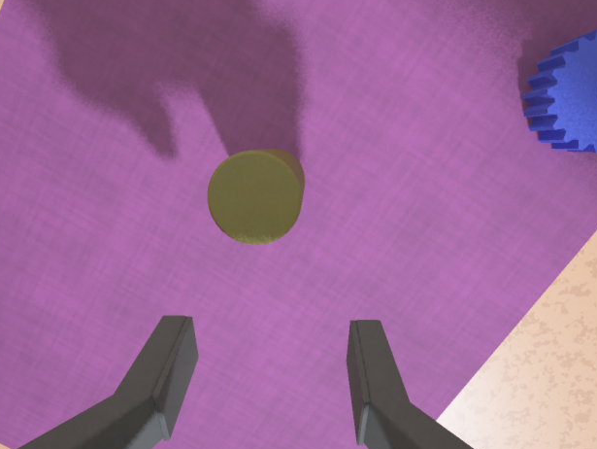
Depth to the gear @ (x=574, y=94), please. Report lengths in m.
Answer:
0.157 metres
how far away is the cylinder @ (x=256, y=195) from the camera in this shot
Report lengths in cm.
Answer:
12.2 centimetres
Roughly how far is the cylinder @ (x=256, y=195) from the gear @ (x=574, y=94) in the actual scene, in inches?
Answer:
6.0 inches
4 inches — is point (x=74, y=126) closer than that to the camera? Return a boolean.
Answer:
false
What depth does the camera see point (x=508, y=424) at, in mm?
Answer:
217 millimetres
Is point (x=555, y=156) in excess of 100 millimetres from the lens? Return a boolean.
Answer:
true
